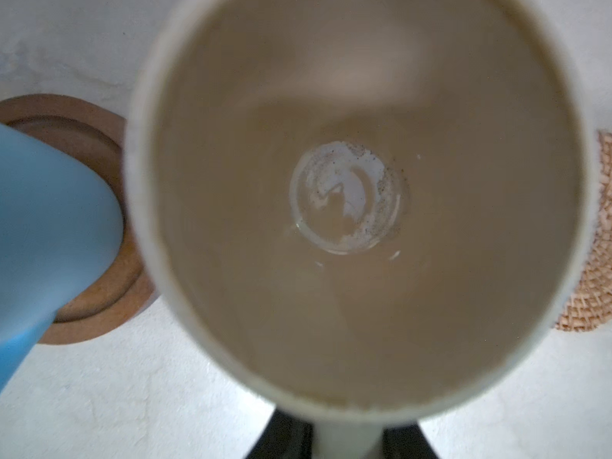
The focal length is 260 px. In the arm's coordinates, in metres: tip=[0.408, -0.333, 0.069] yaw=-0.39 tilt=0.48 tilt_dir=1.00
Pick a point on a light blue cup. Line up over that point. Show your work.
Light blue cup: pixel (54, 216)
Spot straight below the gripper: (340, 369)
Error right in the image: about -0.095 m
Error up in the image: about 0.053 m
Image right, in the arm's axes = (cos(yaw), sin(yaw)) = (cos(-0.39), sin(-0.39)) = (0.925, -0.380)
Image up, in the arm's axes = (-sin(yaw), cos(yaw)) = (0.380, 0.925)
Move = error right * image right + error up * image up = -0.095 * (0.925, -0.380) + 0.053 * (0.380, 0.925) = (-0.068, 0.085) m
Target = tip + move = (0.408, -0.333) + (-0.068, 0.085) = (0.340, -0.248) m
Length of the move = sqrt((-0.068)^2 + 0.085^2) = 0.109 m
Already lined up (within 0.02 m)? 0.109 >= 0.02, so no
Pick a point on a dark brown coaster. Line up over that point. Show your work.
Dark brown coaster: pixel (65, 121)
Spot straight below the gripper: (340, 369)
Error right in the image: about -0.124 m
Error up in the image: about 0.094 m
Image right, in the arm's axes = (cos(yaw), sin(yaw)) = (cos(-0.39), sin(-0.39)) = (0.925, -0.380)
Image up, in the arm's axes = (-sin(yaw), cos(yaw)) = (0.380, 0.925)
Move = error right * image right + error up * image up = -0.124 * (0.925, -0.380) + 0.094 * (0.380, 0.925) = (-0.079, 0.134) m
Target = tip + move = (0.408, -0.333) + (-0.079, 0.134) = (0.329, -0.199) m
Length of the move = sqrt((-0.079)^2 + 0.134^2) = 0.156 m
Already lined up (within 0.02 m)? 0.156 >= 0.02, so no
